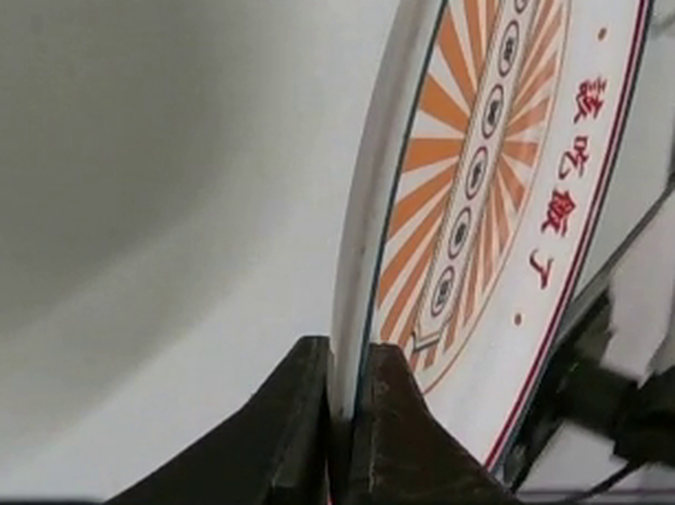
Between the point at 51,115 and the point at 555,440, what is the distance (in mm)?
620

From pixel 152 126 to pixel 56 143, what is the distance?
0.039m

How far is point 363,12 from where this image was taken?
379 millimetres

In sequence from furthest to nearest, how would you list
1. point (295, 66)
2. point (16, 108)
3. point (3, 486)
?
point (295, 66)
point (3, 486)
point (16, 108)

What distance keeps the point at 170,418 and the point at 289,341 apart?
0.241ft

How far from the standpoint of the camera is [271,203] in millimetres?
368

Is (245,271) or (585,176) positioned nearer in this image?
(585,176)

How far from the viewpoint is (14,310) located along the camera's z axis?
0.282 metres

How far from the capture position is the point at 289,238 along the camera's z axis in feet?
1.264

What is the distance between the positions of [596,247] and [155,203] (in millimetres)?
509

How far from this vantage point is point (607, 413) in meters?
0.701

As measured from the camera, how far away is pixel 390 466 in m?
0.088

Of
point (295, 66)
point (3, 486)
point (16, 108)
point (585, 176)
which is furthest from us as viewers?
point (295, 66)

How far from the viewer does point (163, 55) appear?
299 millimetres

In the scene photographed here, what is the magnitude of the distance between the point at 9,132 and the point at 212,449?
195mm

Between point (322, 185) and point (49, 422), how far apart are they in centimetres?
15.6

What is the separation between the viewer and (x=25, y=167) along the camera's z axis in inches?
10.59

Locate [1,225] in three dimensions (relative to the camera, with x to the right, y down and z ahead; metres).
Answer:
(-0.103, -0.008, 0.269)

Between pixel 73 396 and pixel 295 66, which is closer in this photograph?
pixel 73 396

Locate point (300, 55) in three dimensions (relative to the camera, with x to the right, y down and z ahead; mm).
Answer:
(-15, -80, 353)

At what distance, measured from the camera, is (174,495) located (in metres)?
0.081

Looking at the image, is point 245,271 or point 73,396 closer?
point 73,396

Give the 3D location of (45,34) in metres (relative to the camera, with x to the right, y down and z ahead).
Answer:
(-0.087, -0.065, 0.261)
